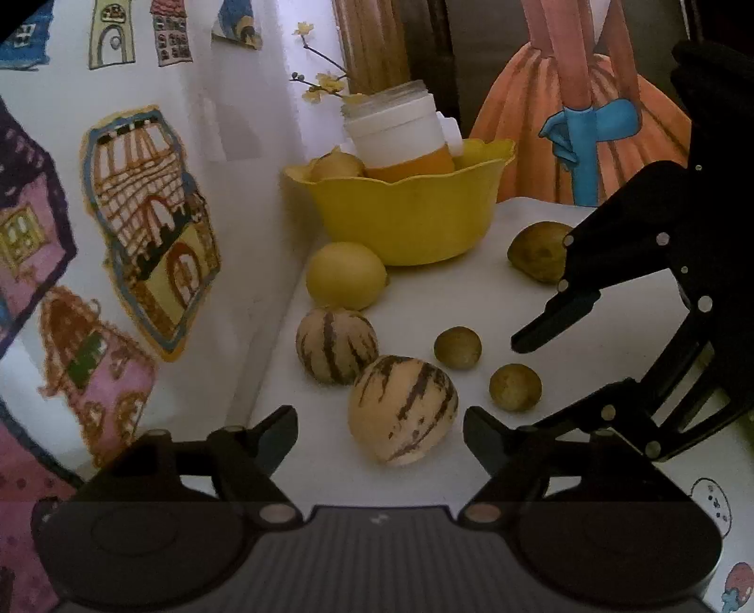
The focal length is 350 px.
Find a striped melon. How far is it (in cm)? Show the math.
Pixel: (336, 341)
Edges: (296, 345), (377, 347)
Size in the image = √((377 - 296)² + (347 - 345)²) = 81 px
True size ≈ 4.9 cm
Distance = focal length · true size / size in the image = 350 · 4.9 / 81 = 21.2 cm
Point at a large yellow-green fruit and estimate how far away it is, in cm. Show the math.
Pixel: (347, 275)
Edges: (307, 271), (386, 279)
Size in the image = √((386 - 307)² + (279 - 271)²) = 79 px
True size ≈ 6.0 cm
Distance = focal length · true size / size in the image = 350 · 6.0 / 79 = 26.6 cm
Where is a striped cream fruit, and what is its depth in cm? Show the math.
Pixel: (404, 401)
Edges: (377, 459), (423, 361)
Size in the image = √((423 - 377)² + (459 - 361)²) = 108 px
True size ≈ 4.9 cm
Distance = focal length · true size / size in the image = 350 · 4.9 / 108 = 15.9 cm
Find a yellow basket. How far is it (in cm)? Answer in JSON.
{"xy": [428, 218], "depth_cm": 25.9}
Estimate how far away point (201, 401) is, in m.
0.144
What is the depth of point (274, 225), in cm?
26.9
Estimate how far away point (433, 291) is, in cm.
28.8
